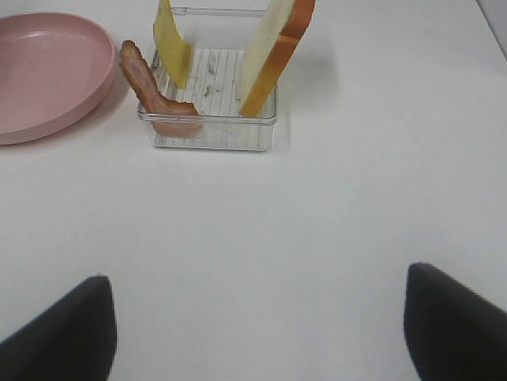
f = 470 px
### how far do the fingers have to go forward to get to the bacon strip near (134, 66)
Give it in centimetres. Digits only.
34.7

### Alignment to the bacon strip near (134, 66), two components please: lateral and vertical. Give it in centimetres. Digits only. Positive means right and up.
(-10.2, 1.4)

